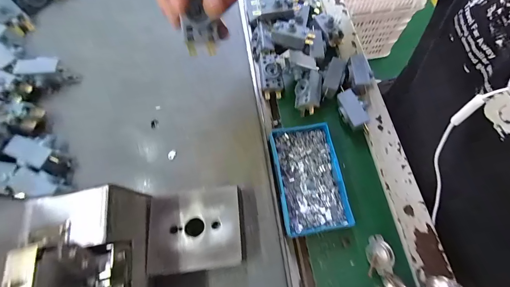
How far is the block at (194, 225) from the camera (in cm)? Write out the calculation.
Endpoints: (147, 234), (242, 234)
Real size ≈ 8.8 cm
Size in the image = 242 - 147 = 95 px
Focal length ≈ 250 px
Depth = focal length * real size / size in the image = 250 * 8.8 / 95 = 23.2 cm
